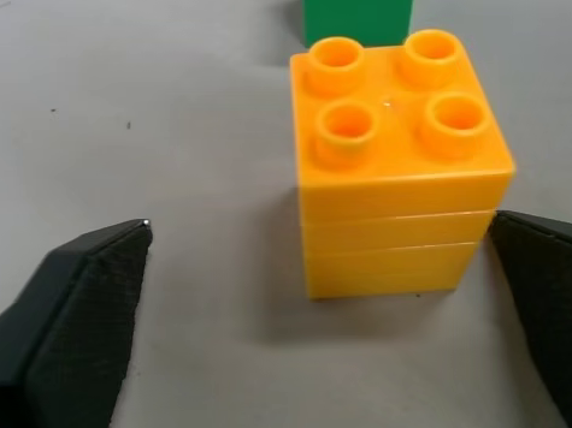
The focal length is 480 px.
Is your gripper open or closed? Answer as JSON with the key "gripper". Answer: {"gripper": "open"}
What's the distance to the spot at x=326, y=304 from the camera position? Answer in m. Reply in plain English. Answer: It's 0.094 metres away.
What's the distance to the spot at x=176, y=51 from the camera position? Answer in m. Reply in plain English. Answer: 0.146 metres.
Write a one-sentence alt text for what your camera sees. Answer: An orange-yellow toy block with four round studs sits on a grey surface near the black gripper fingers, with part of a green block behind it.
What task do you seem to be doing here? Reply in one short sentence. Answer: I seem to be lining up to grasp a toy building block.
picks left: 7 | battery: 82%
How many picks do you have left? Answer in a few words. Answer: 7 picks left
